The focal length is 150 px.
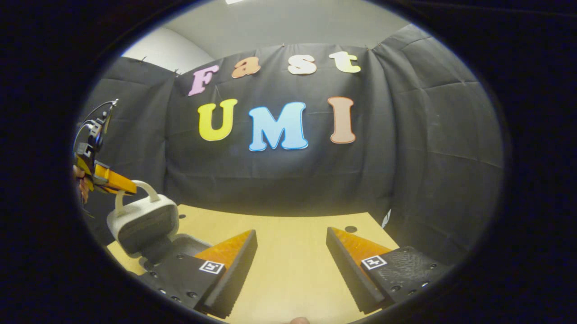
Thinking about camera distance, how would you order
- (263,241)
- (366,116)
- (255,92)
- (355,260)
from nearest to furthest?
(355,260) < (263,241) < (366,116) < (255,92)

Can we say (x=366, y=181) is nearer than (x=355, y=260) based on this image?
No

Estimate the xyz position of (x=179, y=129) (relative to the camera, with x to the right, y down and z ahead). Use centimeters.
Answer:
(-88.2, -32.7, 86.3)

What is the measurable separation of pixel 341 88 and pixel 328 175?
59.9 centimetres

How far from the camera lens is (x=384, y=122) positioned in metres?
0.664

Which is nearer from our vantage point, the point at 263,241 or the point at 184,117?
the point at 263,241

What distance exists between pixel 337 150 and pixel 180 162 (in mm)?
1100

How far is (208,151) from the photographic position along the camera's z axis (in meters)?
0.839

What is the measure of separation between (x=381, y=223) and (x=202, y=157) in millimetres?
1292

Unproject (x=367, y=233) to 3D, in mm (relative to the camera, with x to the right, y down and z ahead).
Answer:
(321, 317, 464)

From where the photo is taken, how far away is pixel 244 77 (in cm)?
78.2

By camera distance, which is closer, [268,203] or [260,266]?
[260,266]

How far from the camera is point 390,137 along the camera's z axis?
2.177ft

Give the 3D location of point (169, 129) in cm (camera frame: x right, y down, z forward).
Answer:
(-103.1, -35.2, 87.5)

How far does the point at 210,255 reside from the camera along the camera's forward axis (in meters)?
0.079

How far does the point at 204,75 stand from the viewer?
82.0cm

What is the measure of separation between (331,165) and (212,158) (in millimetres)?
728

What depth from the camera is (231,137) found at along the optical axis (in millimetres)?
815

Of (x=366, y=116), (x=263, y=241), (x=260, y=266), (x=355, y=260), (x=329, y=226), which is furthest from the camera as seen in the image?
(x=366, y=116)

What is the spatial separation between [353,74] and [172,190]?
1.673 metres

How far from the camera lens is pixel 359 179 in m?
0.743

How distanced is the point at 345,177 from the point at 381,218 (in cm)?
41.2

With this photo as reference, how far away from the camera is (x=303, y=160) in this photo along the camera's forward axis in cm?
76.8
